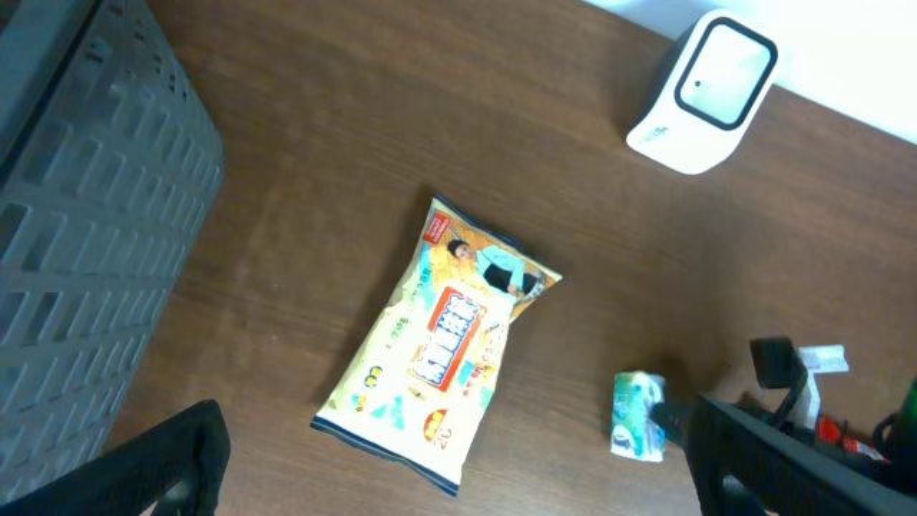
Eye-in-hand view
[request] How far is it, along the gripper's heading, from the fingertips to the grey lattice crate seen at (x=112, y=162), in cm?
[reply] About 15.7 centimetres
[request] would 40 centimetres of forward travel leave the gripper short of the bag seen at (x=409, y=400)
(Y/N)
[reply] N
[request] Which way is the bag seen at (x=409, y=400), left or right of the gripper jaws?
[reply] Left
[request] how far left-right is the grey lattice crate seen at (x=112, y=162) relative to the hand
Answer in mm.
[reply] Left 173 millimetres
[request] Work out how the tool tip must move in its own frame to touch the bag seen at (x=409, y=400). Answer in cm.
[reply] Left 4.3 centimetres, then down 20.9 centimetres, then forward 23.1 centimetres
